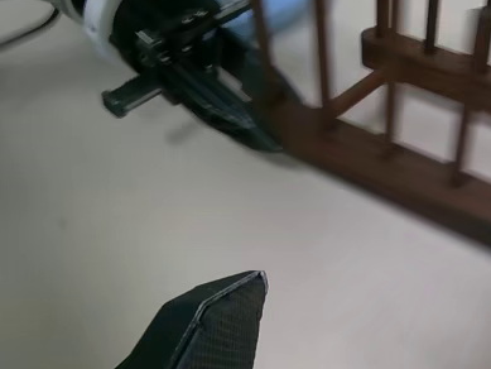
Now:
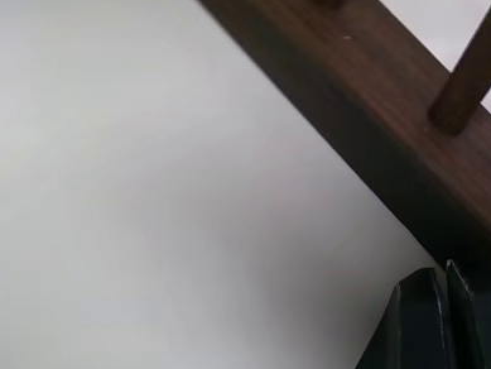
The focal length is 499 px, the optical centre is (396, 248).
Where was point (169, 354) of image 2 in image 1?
[449, 299]
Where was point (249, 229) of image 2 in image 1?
[465, 256]
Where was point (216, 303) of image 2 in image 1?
[460, 282]
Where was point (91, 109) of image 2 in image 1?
[398, 225]
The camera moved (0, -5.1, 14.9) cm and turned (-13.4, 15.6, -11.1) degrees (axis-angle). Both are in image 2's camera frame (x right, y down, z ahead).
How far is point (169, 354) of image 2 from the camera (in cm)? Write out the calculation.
In image 1: (449, 299)
Lens distortion: small
Without the rotation = (449, 299) rotated by (13.4, -15.6, 11.1) degrees = (313, 178)
Disparity in y = 178 − 354 = -176 px
Pixels from centre = 178 − 248 = -70 px
Depth = (focal length × move down − pixels from centre × move ahead) ÷ disparity = (499 × (-5.1) − (-70) × 14.9) ÷ (-176) = (-2544.9 − (-1043)) ÷ (-176) = -1501.9 ÷ (-176) = 8.5 cm
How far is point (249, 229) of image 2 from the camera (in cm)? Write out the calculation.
In image 1: (465, 256)
Lens distortion: small
Without the rotation = (465, 256) rotated by (13.4, -15.6, 11.1) degrees = (337, 138)
Disparity in y = 138 − 229 = -91 px
Pixels from centre = 138 − 248 = -110 px
Depth = (focal length × move down − pixels from centre × move ahead) ÷ disparity = (499 × (-5.1) − (-110) × 14.9) ÷ (-91) = (-2544.9 − (-1639)) ÷ (-91) = -905.9 ÷ (-91) = 10.0 cm
